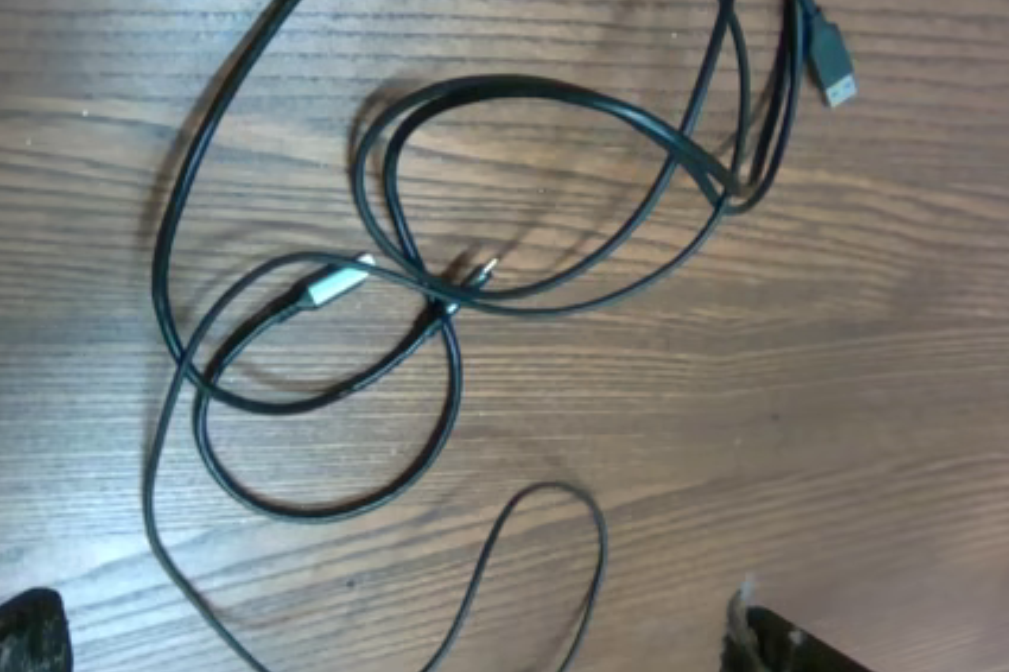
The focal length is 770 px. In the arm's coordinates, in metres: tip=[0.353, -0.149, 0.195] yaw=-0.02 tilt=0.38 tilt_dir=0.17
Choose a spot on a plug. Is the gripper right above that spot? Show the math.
Plug: pixel (827, 55)
Spot straight below the gripper: (194, 253)
Gap right in the picture: about 0.266 m
Gap up in the picture: about 0.067 m
Picture right, in the arm's axes = (cos(yaw), sin(yaw)) = (cos(-0.02), sin(-0.02)) = (1.000, -0.020)
Picture up, in the arm's axes = (-sin(yaw), cos(yaw)) = (0.020, 1.000)
Move = gap right * picture right + gap up * picture up = 0.266 * (1.000, -0.020) + 0.067 * (0.020, 1.000) = (0.267, 0.062) m
New position = tip + move = (0.353, -0.149) + (0.267, 0.062) = (0.620, -0.087) m
Length of the move = sqrt(0.267^2 + 0.062^2) = 0.274 m
Lined up (within 0.02 m)? 0.274 >= 0.02, so no
